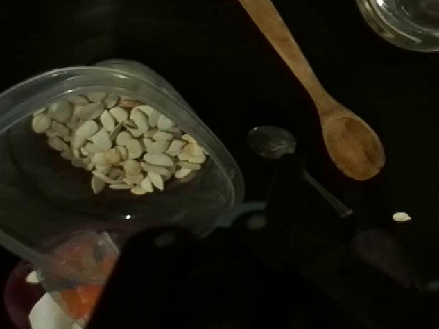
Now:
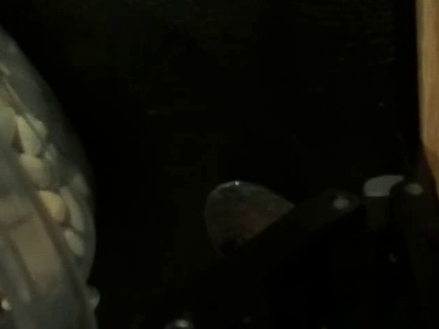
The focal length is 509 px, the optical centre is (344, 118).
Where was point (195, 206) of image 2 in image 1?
[229, 136]
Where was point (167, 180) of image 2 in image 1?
[216, 127]
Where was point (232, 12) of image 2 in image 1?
[241, 60]
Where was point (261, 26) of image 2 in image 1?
[253, 64]
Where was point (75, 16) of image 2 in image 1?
[172, 68]
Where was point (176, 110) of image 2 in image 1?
[218, 100]
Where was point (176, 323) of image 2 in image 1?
on the gripper
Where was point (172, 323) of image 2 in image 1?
on the gripper
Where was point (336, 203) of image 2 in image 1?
on the gripper
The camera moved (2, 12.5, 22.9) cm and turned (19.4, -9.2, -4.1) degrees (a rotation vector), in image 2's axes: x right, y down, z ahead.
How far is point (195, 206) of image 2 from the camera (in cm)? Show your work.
Match in image 1: (229, 136)
Lens distortion: small
Without the rotation = (229, 136) rotated by (-19.4, 9.2, 4.1) degrees = (301, 309)
Shift in x = 301 - 195 = 106 px
Pixels from centre = 301 - 344 = -43 px
Depth = (focal length * move right - pixels from centre * move ahead) / shift = (509 * 2 - (-43) * 22.9) / 106 = (1018 - (-984.7)) / 106 = 2002.7 / 106 = 18.9 cm
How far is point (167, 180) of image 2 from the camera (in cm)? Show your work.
Match in image 1: (216, 127)
Lens distortion: small
Without the rotation = (216, 127) rotated by (-19.4, 9.2, 4.1) degrees = (289, 298)
Shift in x = 289 - 167 = 122 px
Pixels from centre = 289 - 344 = -55 px
Depth = (focal length * move right - pixels from centre * move ahead) / shift = (509 * 2 - (-55) * 22.9) / 122 = (1018 - (-1259.5)) / 122 = 2277.5 / 122 = 18.7 cm
